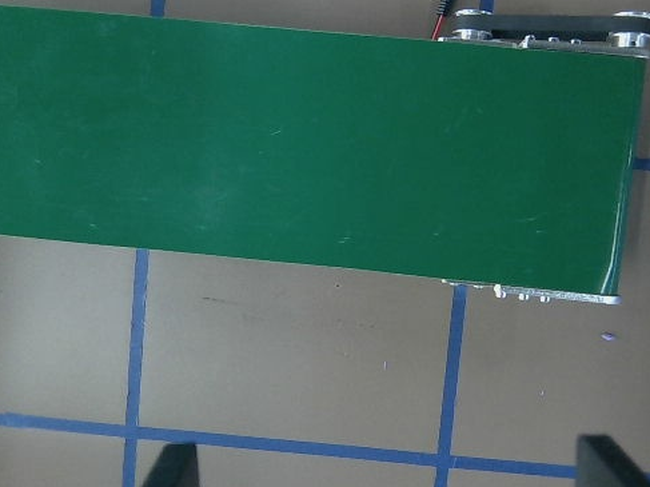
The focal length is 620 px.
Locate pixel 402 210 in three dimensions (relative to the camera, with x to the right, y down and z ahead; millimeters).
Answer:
(49, -21, 391)

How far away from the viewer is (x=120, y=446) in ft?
1.621

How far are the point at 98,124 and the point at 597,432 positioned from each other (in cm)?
42.3

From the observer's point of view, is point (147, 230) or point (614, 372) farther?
point (614, 372)

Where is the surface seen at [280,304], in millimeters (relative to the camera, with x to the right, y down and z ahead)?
(-34, 47, 474)

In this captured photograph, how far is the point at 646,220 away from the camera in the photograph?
0.450 meters

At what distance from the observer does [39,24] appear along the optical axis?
39.4 centimetres

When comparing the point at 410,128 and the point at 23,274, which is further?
the point at 23,274

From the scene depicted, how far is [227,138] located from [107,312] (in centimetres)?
18.4

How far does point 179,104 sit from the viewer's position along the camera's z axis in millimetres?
394

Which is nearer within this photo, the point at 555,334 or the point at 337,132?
the point at 337,132

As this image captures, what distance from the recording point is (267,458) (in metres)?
0.488

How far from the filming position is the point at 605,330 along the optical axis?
461mm

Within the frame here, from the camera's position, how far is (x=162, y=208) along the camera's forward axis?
1.313ft

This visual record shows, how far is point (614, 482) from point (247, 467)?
15.91 inches

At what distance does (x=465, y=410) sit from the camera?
47.4 centimetres

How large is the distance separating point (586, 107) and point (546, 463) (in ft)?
0.890

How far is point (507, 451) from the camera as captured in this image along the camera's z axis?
47.6 centimetres

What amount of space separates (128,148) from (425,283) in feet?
0.759

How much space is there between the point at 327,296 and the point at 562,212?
0.181 meters

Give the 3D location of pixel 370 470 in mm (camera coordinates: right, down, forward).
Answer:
(35, 176, 484)
